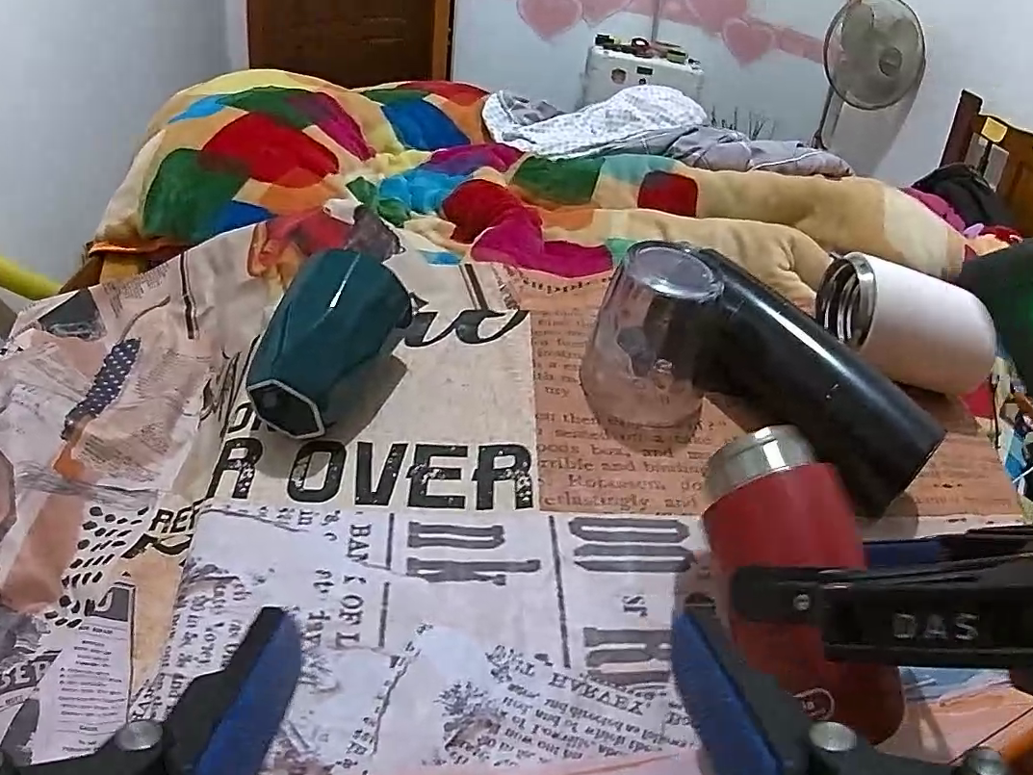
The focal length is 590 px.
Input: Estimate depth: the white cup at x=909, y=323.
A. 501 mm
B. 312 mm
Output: B.
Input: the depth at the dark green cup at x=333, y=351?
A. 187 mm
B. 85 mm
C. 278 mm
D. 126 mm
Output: C.
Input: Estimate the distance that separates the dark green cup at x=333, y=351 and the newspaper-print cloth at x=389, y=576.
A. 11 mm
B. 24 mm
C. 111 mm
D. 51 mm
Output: C.
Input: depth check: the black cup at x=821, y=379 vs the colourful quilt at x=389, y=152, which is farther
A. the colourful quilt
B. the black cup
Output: A.
